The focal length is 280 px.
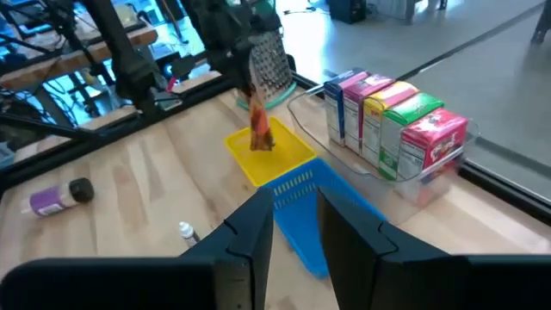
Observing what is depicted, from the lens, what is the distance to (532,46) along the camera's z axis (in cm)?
227.2

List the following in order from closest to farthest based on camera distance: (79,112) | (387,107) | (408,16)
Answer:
(387,107) → (79,112) → (408,16)

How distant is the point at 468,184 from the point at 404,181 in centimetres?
11.2

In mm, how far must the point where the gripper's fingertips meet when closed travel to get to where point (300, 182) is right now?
332

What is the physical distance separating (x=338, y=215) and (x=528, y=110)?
229.6cm

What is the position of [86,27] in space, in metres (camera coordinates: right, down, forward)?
(-1.010, -0.685, 1.492)

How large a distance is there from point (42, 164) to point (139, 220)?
14.16 inches

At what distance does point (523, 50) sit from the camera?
2262mm

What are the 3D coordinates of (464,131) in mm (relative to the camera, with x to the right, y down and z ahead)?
(236, -29, 343)

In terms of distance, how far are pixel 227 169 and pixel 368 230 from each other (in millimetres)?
487

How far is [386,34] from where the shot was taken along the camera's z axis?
2.92m

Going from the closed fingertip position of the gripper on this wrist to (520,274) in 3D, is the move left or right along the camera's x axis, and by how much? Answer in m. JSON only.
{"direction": "right", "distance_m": 0.020}

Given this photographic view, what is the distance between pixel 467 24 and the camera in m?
2.78

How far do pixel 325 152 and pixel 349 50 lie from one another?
2578 mm

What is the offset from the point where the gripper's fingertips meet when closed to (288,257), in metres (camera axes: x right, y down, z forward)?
(0.010, 0.122, 0.273)

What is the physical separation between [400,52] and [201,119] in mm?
2457

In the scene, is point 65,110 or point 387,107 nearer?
point 387,107

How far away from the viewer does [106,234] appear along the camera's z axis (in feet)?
1.55

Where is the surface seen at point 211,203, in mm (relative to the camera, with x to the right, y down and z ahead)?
(-108, 84, 484)

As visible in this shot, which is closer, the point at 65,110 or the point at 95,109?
the point at 65,110

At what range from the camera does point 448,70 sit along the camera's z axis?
2.22 metres

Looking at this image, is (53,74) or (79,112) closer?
(53,74)

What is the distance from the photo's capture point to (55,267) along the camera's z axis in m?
0.04

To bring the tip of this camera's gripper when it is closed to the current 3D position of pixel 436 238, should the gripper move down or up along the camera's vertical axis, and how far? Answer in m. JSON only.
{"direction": "down", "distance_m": 0.091}

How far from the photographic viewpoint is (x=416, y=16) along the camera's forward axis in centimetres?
317.4

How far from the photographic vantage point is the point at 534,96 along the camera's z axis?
1.81 metres

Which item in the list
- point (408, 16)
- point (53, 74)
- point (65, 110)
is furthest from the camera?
point (408, 16)
